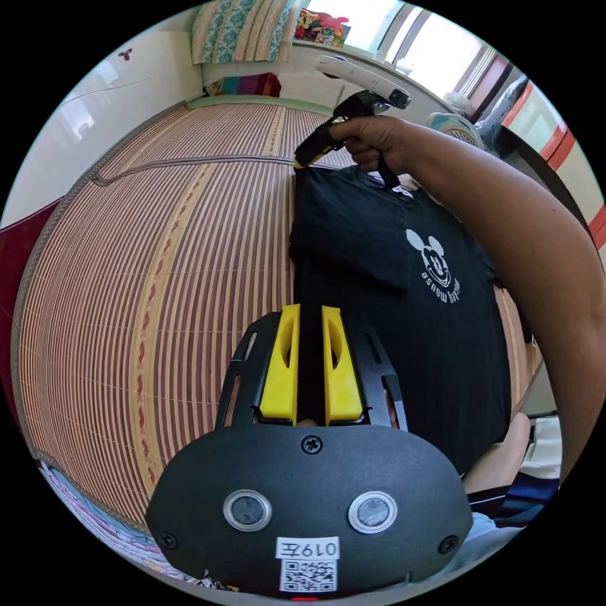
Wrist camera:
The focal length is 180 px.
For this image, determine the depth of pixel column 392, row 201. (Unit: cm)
39.5 centimeters.
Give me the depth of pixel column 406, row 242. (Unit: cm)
34.6 centimeters.
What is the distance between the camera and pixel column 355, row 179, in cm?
39.5 centimeters.
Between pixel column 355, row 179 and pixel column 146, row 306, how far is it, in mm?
542 millimeters.
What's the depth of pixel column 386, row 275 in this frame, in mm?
297 millimeters.
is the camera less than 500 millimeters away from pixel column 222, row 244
Yes.
